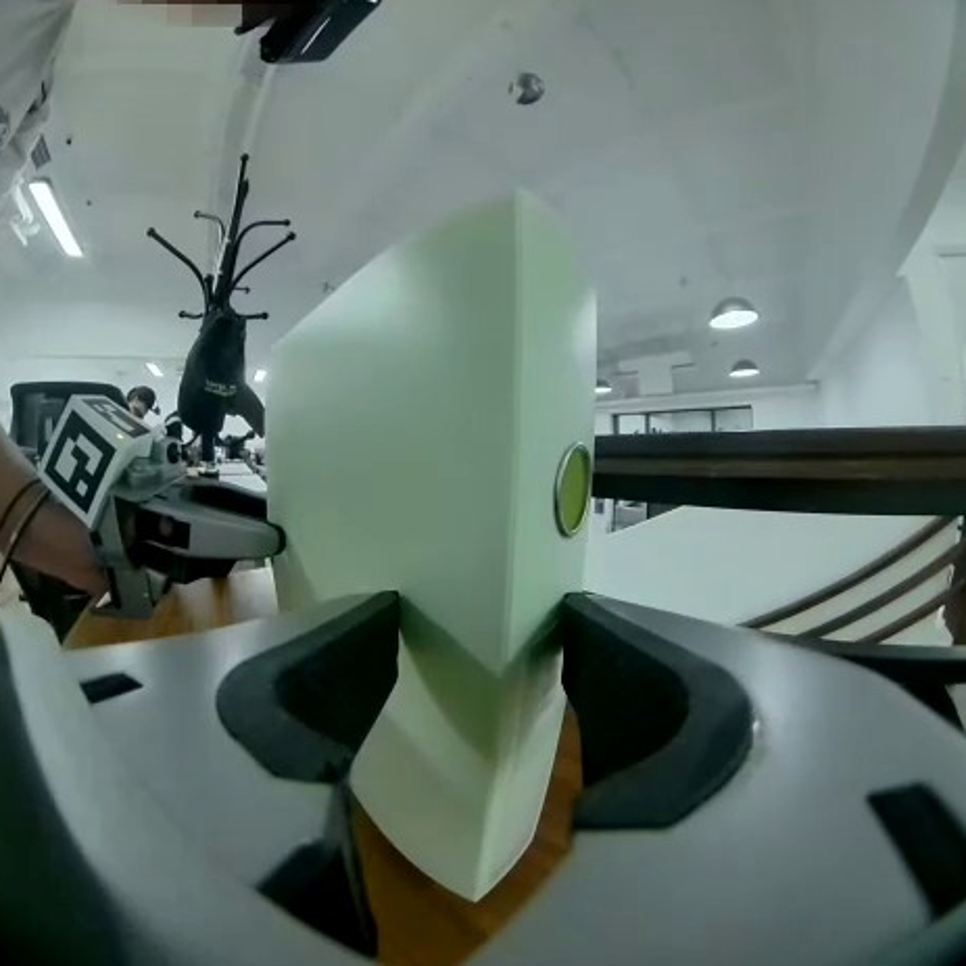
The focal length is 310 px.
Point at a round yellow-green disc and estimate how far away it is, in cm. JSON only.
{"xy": [574, 489], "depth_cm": 10.2}
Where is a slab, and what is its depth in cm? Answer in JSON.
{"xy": [430, 474], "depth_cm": 10.0}
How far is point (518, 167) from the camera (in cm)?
237.2
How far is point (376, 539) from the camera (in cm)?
11.7
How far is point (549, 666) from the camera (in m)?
0.10
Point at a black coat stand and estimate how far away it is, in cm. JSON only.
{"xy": [224, 309], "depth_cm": 57.4}
